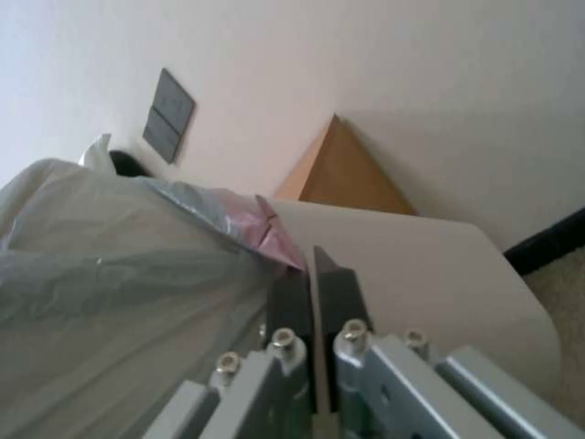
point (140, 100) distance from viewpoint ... 71.6 cm
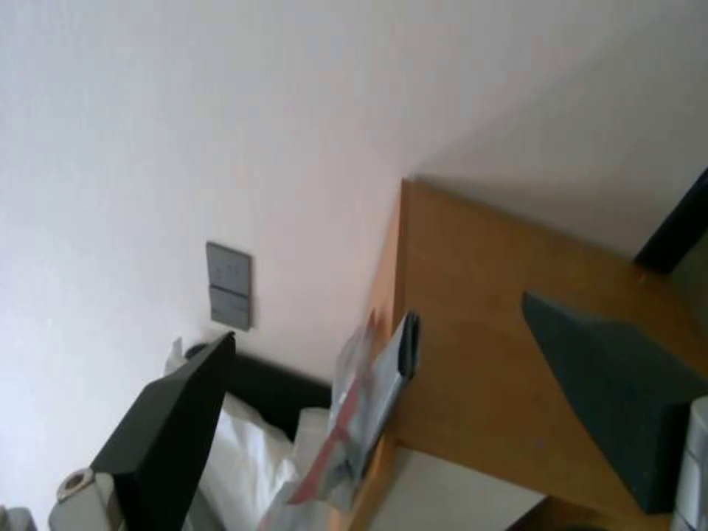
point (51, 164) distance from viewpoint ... 67.1 cm
